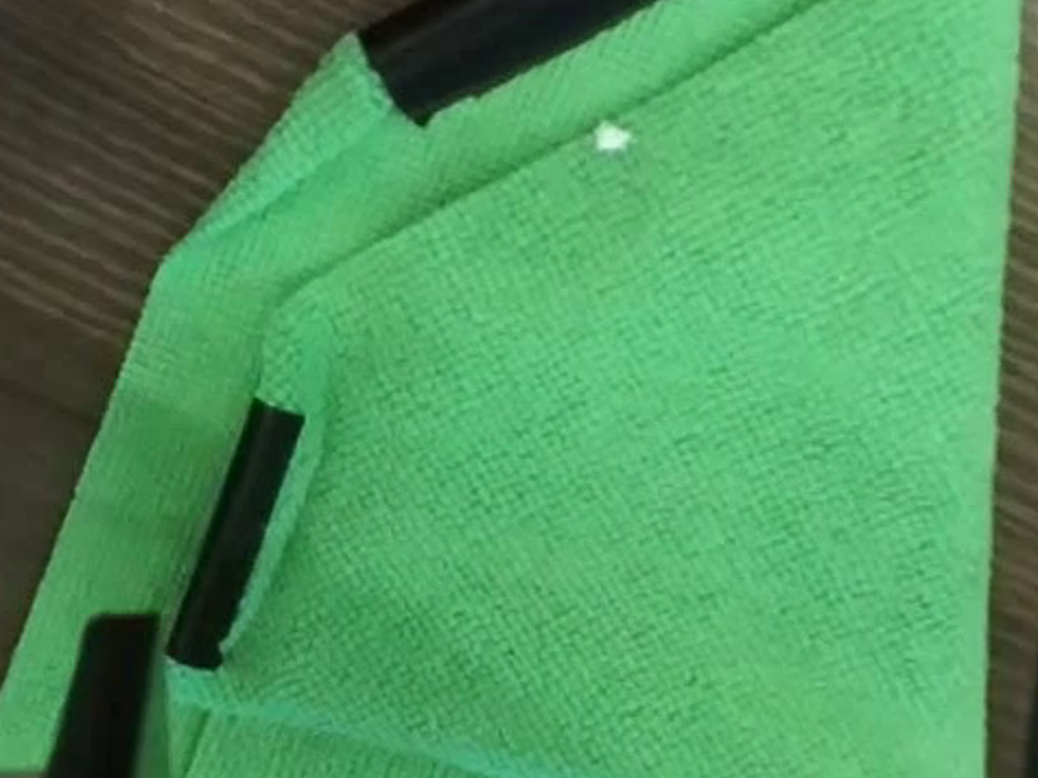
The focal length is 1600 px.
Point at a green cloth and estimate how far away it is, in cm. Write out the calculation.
Pixel: (593, 696)
Edge pixels: (115, 391), (993, 425)
Apparent size = sqrt((993 - 115)^2 + (425 - 391)^2) = 879 px
True size ≈ 15.4 cm
Depth = focal length * true size / apparent size = 1600 * 15.4 / 879 = 28.0 cm
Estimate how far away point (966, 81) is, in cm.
25.6
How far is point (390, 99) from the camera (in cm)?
26.5
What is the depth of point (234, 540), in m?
0.289
